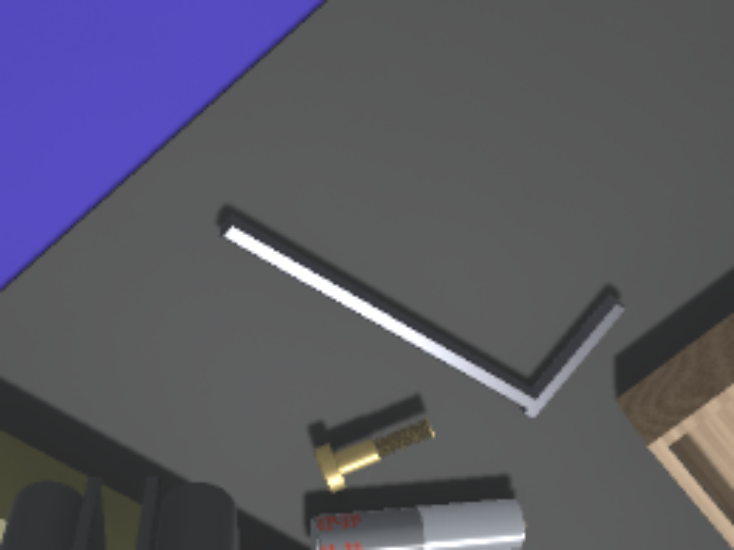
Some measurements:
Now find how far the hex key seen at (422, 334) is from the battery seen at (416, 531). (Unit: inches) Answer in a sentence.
Between the battery seen at (416, 531) and the hex key seen at (422, 334), the distance is 1.7 in.
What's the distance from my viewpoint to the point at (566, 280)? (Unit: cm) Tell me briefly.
The point at (566, 280) is at a depth of 28.1 cm.
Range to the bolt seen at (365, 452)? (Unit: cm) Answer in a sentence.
Seen from the camera, the bolt seen at (365, 452) lies at a depth of 28.1 cm.
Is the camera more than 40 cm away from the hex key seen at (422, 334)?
no
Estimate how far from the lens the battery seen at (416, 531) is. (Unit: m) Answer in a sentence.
The battery seen at (416, 531) appears at a camera distance of 0.290 m.
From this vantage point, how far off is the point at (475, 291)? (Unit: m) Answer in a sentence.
Measured from the camera, the point at (475, 291) is 0.278 m away.
